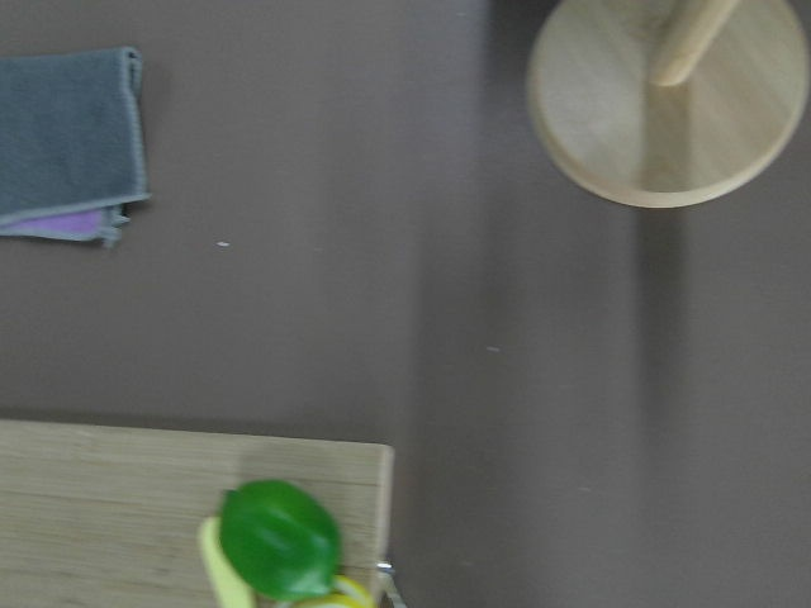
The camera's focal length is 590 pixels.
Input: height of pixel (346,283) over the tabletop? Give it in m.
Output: 0.000m
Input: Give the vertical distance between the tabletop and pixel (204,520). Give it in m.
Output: 0.015m
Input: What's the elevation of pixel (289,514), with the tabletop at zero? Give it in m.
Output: 0.057m
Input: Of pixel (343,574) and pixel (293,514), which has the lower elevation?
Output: pixel (343,574)
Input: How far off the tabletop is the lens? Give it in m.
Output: 0.341m
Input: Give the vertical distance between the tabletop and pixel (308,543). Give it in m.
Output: 0.057m
